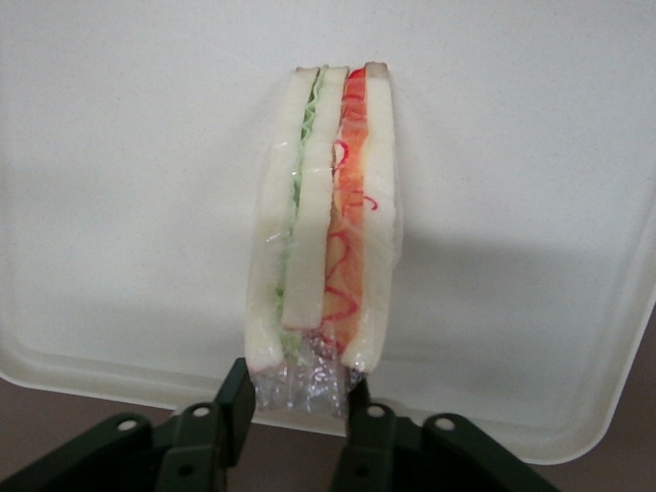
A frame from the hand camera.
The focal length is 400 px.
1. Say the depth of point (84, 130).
Point (84, 130) sits about 21.2 centimeters away.
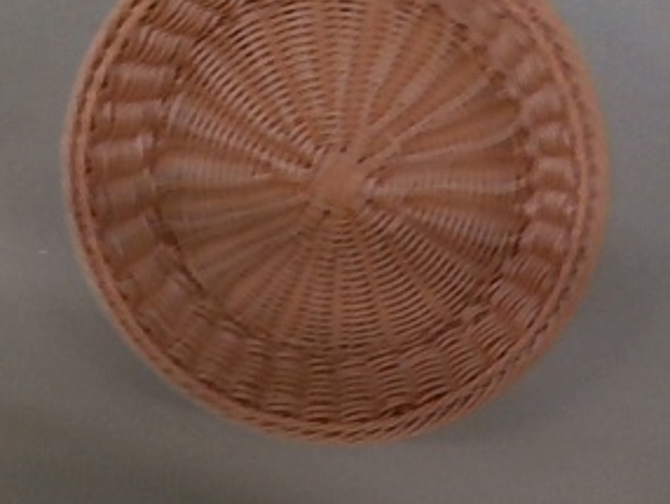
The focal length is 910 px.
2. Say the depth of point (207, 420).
Point (207, 420) sits about 59.2 centimeters away.
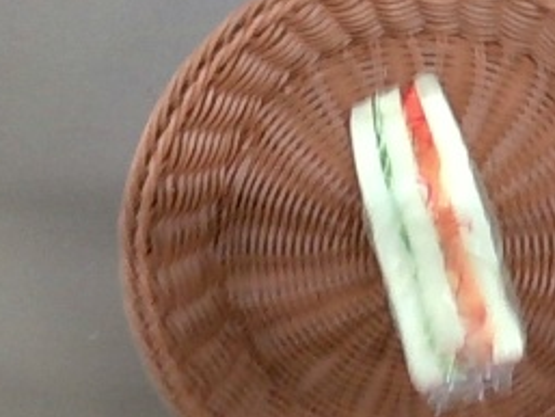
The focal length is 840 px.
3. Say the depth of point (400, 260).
Point (400, 260) sits about 34.8 centimeters away.
